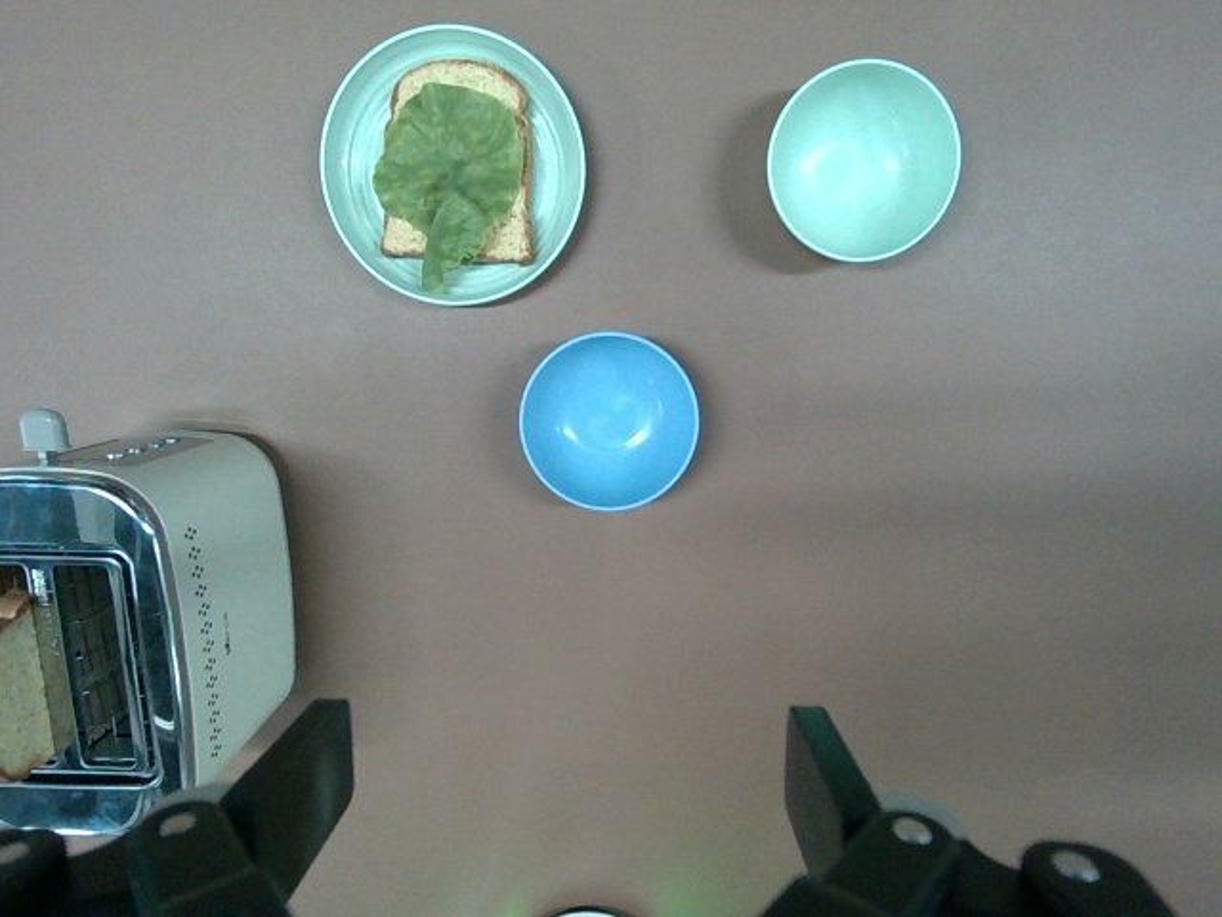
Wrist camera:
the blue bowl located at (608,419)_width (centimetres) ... 13.5
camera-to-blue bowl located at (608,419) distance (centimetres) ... 60.4
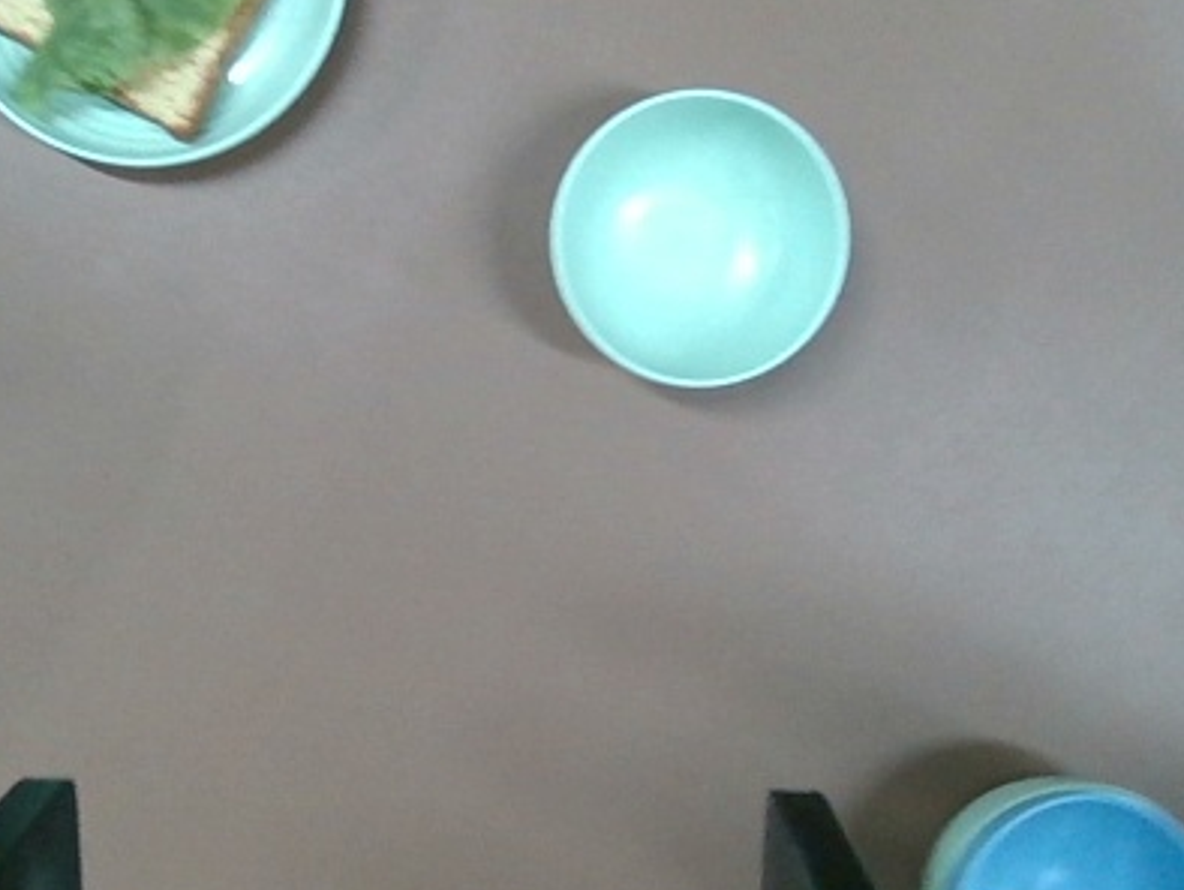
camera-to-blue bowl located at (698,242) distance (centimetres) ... 57.2
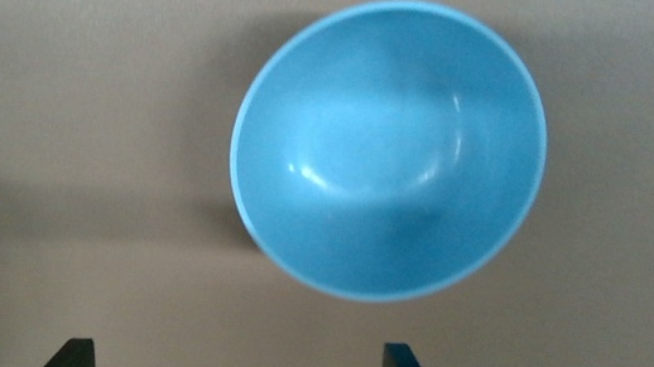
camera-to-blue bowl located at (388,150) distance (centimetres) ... 25.9
